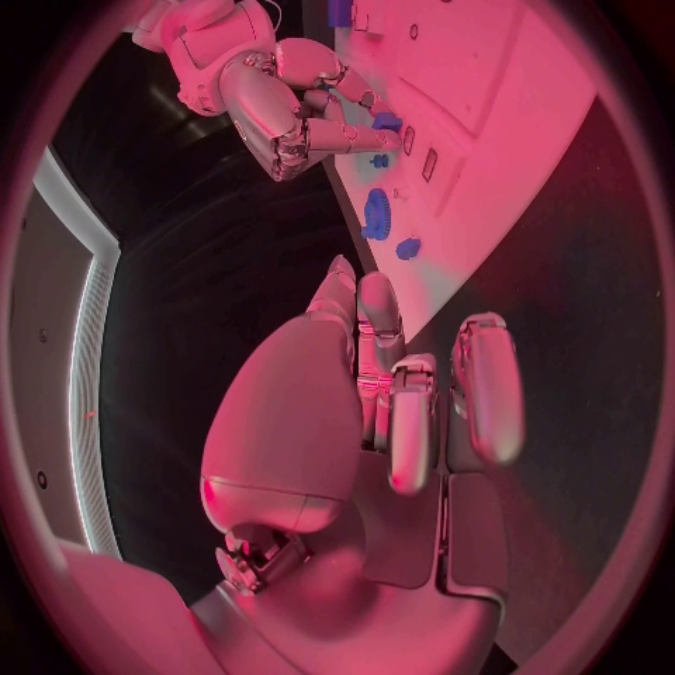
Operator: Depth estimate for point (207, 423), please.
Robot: Looks like 60.7 cm.
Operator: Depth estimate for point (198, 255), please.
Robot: Looks like 75.8 cm.
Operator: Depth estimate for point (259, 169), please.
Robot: Looks like 86.6 cm.
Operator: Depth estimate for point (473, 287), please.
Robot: Looks like 13.3 cm.
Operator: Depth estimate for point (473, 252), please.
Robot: Looks like 12.2 cm.
